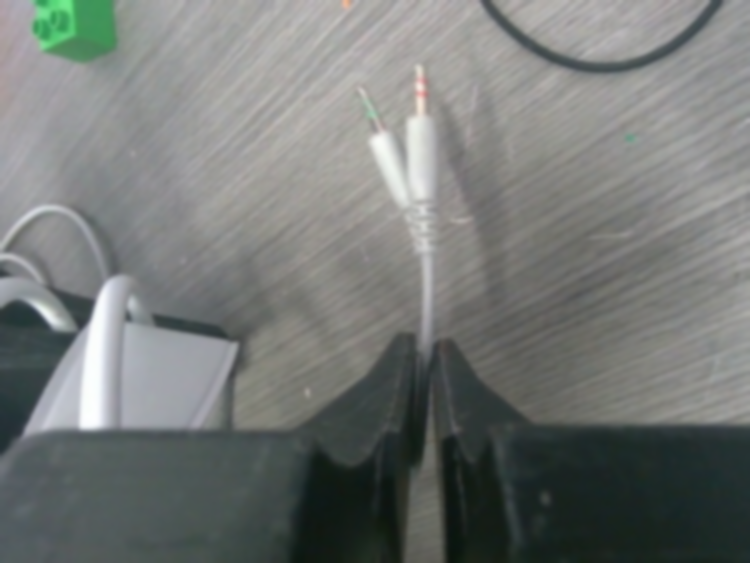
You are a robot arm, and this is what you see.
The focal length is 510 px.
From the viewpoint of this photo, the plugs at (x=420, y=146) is fifteen centimetres away.
